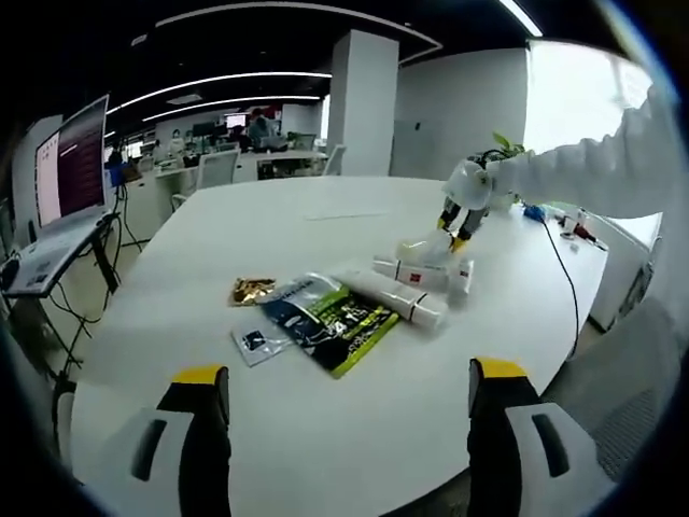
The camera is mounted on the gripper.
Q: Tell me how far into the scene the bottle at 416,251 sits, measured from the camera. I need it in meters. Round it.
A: In camera coordinates, the bottle at 416,251 has a depth of 0.37 m.
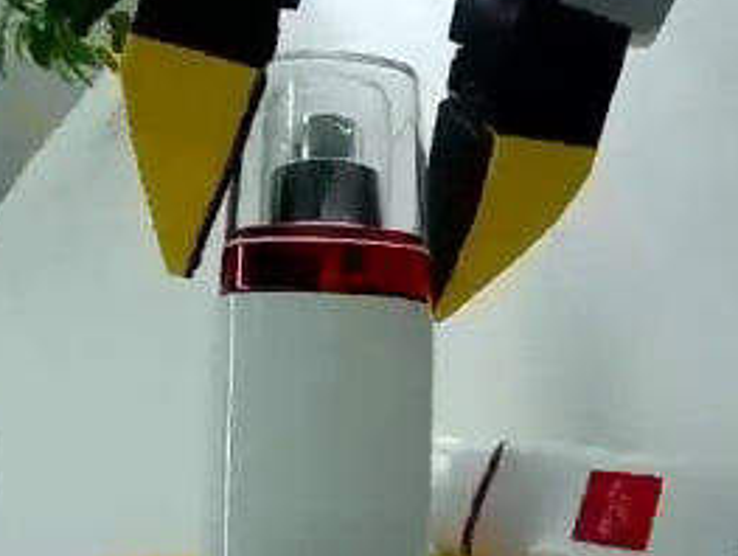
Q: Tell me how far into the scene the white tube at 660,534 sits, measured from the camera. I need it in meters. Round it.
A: In camera coordinates, the white tube at 660,534 has a depth of 0.09 m.
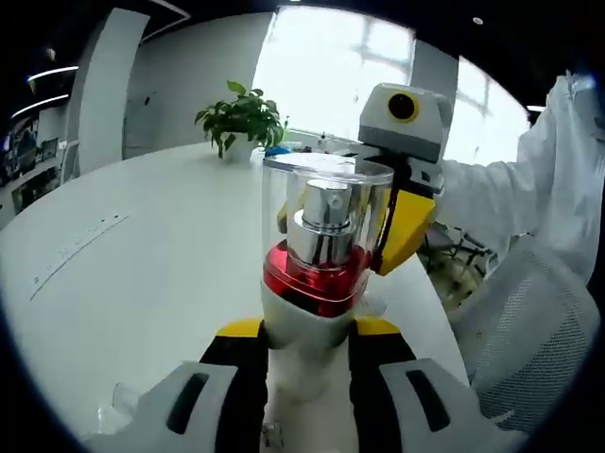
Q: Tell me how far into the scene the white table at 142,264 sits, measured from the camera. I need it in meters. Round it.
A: In camera coordinates, the white table at 142,264 has a depth of 0.20 m.
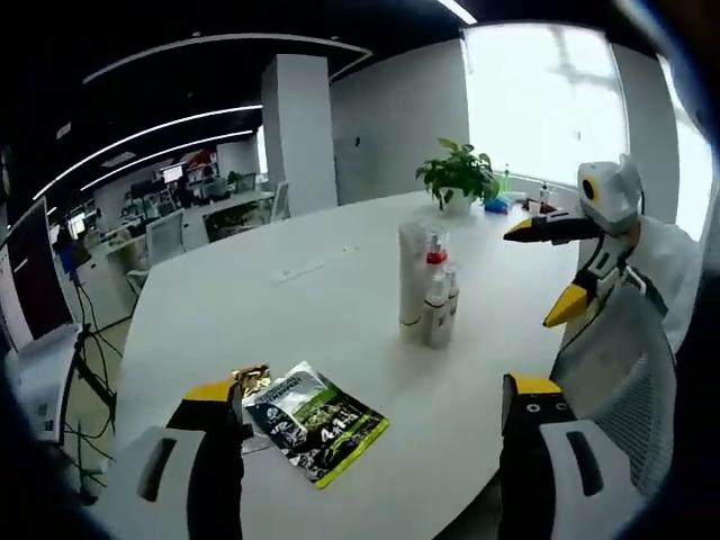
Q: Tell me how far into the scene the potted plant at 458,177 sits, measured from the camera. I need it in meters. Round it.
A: In camera coordinates, the potted plant at 458,177 has a depth of 0.92 m.
